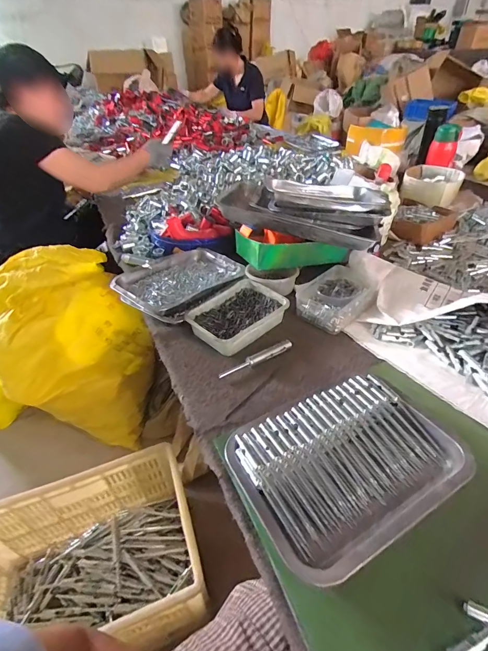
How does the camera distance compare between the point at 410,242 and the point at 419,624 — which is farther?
the point at 410,242

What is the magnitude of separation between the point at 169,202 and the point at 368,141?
29.33 inches

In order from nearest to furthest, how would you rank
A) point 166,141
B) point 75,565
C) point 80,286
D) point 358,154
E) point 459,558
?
point 459,558 → point 75,565 → point 80,286 → point 358,154 → point 166,141

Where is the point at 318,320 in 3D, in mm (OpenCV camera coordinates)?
(143, -11, 650)

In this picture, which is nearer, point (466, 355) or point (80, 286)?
point (466, 355)

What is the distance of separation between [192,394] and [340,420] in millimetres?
232

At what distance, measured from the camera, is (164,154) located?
1261 mm

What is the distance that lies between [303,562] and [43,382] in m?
0.980

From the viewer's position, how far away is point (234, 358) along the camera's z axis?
1.980 ft

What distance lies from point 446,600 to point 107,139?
2.639 m

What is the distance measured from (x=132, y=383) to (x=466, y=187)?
4.271 ft

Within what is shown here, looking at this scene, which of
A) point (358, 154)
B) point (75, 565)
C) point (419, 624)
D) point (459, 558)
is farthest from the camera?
point (358, 154)

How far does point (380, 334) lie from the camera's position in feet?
2.018

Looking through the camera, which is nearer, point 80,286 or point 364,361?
point 364,361

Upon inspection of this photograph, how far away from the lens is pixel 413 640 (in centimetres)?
30.6

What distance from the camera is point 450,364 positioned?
0.555 m

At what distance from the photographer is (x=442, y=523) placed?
37.1cm

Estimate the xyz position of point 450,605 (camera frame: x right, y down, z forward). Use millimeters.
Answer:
(189, 257, 319)

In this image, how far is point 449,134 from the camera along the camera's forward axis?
1085mm

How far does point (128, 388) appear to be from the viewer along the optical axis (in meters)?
1.151

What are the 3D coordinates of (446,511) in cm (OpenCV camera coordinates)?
(22.2, 20.5, 37.9)

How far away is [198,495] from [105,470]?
1.088 feet

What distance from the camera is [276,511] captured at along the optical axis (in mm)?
365
